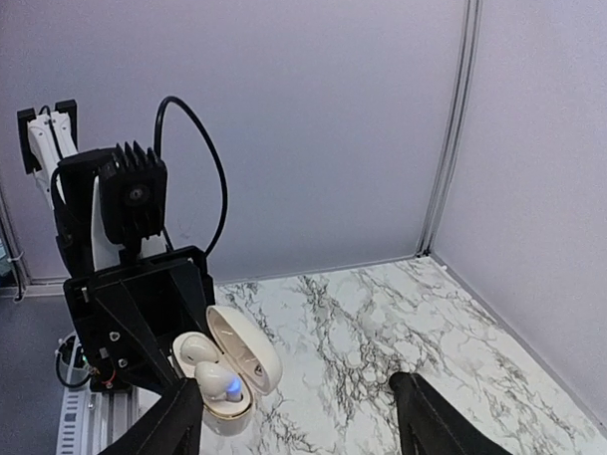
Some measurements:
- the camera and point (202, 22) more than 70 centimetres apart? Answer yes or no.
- no
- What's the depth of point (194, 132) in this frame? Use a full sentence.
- Looking through the camera, point (194, 132) is about 59.9 centimetres away.
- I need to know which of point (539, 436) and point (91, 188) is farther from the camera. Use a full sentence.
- Of point (539, 436) and point (91, 188), the one with the larger depth is point (539, 436).
